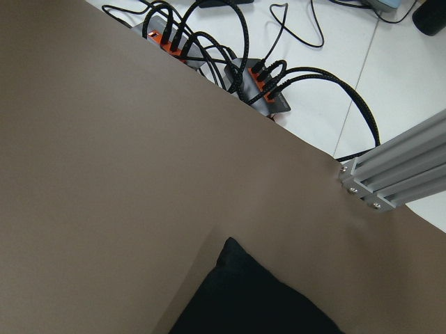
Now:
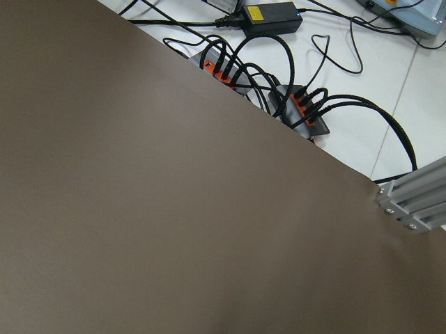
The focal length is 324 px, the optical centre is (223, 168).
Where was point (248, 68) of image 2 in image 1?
[199, 38]
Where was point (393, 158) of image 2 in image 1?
[356, 135]
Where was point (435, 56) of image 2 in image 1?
[396, 30]
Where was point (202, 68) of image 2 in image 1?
[145, 37]
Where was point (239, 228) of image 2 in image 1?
[190, 217]
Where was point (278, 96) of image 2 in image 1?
[232, 69]
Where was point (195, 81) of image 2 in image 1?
[137, 52]
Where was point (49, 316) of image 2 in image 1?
out of view
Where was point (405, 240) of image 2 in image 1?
[370, 220]
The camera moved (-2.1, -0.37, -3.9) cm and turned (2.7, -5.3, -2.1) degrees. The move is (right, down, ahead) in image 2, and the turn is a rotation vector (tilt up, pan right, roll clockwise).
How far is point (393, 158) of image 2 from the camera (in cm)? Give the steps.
Match in image 1: (356, 135)
Lens distortion: small
Without the rotation = (356, 135) rotated by (-2.7, 5.3, 2.1) degrees = (393, 155)
Parallax in y = 155 - 158 = -3 px, too small to triangulate
Depth by eye: about 55.0 cm
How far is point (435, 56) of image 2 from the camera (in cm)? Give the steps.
Match in image 1: (396, 30)
Lens distortion: small
Without the rotation = (396, 30) rotated by (-2.7, 5.3, 2.1) degrees = (438, 48)
Parallax in y = 48 - 56 = -8 px, too small to triangulate
Depth by eye: about 70.3 cm
